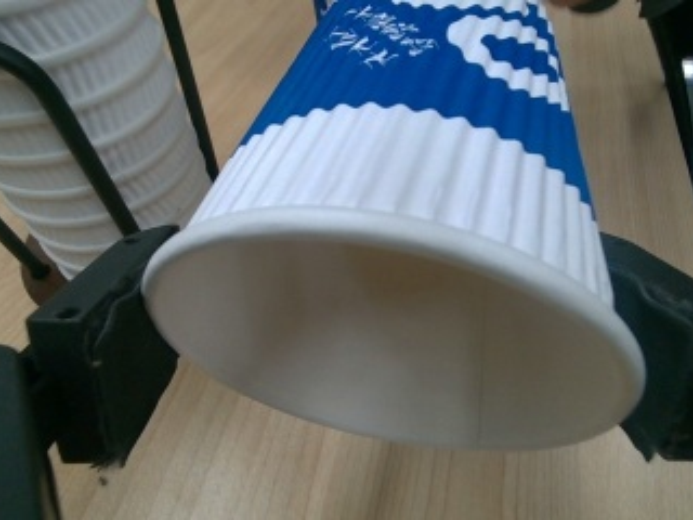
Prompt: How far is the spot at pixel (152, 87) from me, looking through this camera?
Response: Roughly 16.0 centimeters.

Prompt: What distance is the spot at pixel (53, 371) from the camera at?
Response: That's 6.6 centimeters.

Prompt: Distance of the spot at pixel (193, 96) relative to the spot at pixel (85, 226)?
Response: Around 7.2 centimeters, point to point.

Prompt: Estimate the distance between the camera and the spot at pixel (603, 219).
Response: Depth: 24.5 centimeters.

